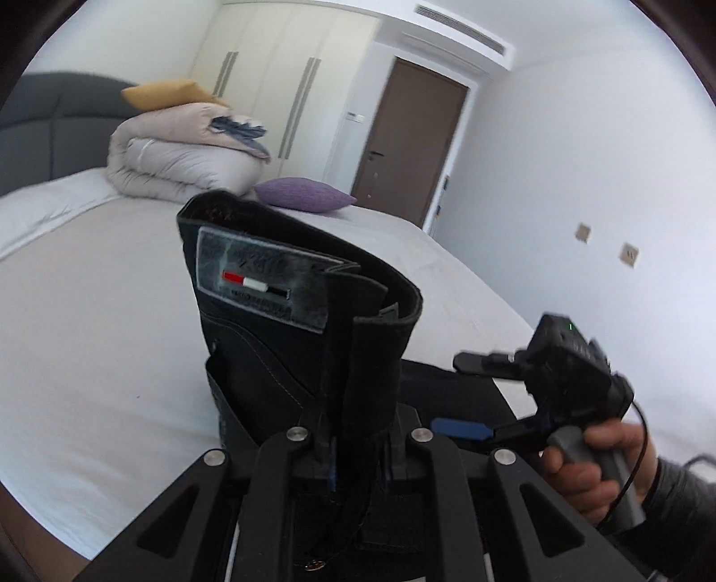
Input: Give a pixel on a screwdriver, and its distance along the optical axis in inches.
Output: Screwdriver not visible
Input: Is there a rolled beige duvet in view? (Y/N)
Output: Y
Input: Between point <469, 110> and point <406, 236>, what's closest to the camera?
Output: Point <406, 236>
Input: What's the depth of point <478, 472> in this frame in inches?
Output: 2.7 inches
Input: Find a purple pillow. Give the pixel, then the depth in inches.
Output: <304, 194>, 43.8 inches
